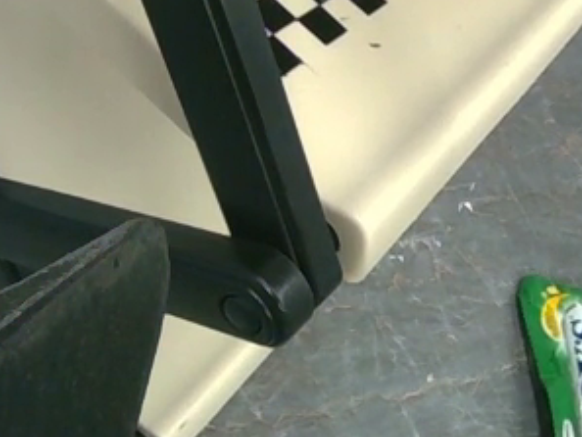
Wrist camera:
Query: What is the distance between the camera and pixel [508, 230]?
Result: Its depth is about 55.9 centimetres.
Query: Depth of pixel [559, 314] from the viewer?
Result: It's about 51.8 centimetres away.
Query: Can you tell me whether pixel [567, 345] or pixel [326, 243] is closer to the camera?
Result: Pixel [326, 243] is closest.
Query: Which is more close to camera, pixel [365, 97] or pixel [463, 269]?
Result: Closer: pixel [365, 97]
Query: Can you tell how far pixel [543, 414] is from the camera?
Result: Depth: 49.9 centimetres.
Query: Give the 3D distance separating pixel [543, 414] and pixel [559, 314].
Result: ~6.1 centimetres
